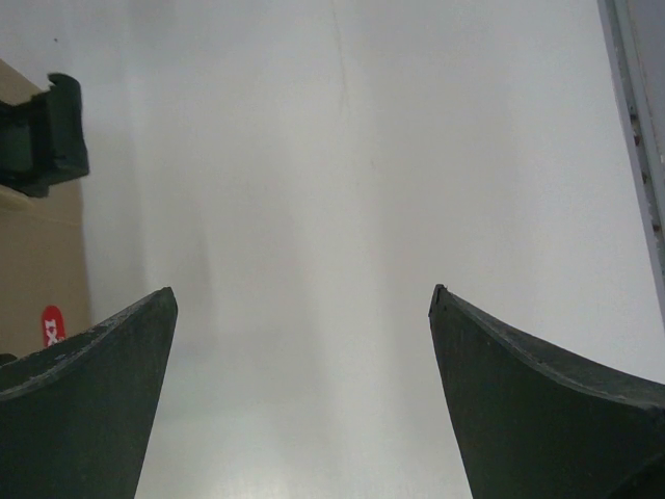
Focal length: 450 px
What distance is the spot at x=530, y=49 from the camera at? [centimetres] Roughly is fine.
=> 39 centimetres.
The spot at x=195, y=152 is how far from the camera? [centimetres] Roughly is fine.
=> That's 38 centimetres.
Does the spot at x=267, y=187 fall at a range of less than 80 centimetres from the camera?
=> yes
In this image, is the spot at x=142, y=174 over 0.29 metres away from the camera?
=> yes
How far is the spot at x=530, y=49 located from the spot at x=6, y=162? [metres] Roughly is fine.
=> Around 0.40 metres.
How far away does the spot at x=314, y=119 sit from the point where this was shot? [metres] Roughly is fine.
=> 0.38 metres from the camera.
